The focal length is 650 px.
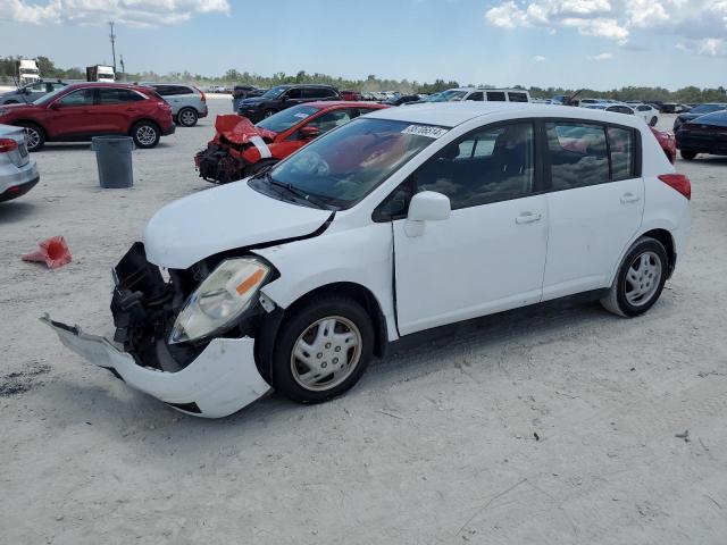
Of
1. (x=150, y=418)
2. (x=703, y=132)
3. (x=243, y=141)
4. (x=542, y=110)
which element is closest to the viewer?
(x=150, y=418)

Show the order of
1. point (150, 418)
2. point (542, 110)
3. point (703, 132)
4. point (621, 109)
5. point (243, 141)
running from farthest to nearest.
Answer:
1. point (621, 109)
2. point (703, 132)
3. point (243, 141)
4. point (542, 110)
5. point (150, 418)

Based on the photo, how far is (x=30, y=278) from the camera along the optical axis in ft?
19.6

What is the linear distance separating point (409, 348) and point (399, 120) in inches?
62.1

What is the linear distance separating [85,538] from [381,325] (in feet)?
6.09

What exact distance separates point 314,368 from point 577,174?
234cm

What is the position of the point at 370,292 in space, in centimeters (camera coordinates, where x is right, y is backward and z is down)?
(4, -372, 11)

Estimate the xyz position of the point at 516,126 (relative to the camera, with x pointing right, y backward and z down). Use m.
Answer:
(1.01, -4.31, -0.96)

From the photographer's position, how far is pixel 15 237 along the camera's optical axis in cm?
742

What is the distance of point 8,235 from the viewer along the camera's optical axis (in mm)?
7516

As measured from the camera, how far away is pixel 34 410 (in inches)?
146

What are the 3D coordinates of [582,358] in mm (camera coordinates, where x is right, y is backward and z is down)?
(1496, -4461, 587)

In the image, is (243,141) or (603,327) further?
(243,141)

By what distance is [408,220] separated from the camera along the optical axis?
376 cm

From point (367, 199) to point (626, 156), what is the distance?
2290 millimetres

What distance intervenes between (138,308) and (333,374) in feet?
3.83

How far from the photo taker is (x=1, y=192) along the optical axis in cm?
791

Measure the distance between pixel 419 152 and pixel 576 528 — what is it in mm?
2217

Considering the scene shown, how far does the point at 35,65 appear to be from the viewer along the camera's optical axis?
208ft

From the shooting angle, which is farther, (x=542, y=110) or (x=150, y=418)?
(x=542, y=110)

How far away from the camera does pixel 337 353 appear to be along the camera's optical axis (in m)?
3.69

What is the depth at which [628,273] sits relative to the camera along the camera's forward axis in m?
4.99

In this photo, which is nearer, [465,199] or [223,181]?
[465,199]
